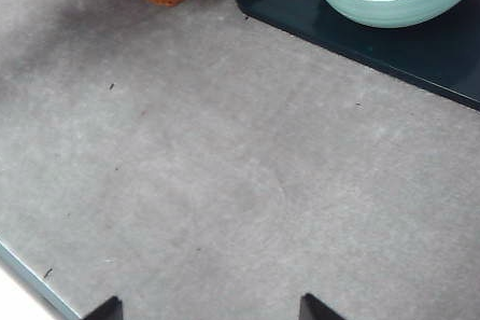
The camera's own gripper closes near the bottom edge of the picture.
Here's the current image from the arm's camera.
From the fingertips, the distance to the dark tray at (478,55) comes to 27.4 cm.
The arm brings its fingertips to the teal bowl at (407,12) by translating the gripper 11.7 cm to the right, 6.8 cm up and 20.3 cm forward.
